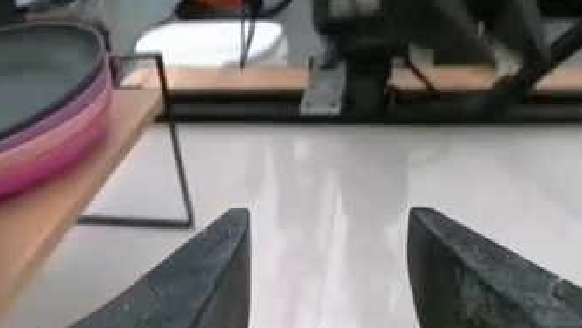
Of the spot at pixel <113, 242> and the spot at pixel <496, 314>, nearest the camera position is the spot at pixel <496, 314>.
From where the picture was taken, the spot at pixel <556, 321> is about 6.3 centimeters away.
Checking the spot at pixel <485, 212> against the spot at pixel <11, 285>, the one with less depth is the spot at pixel <11, 285>.
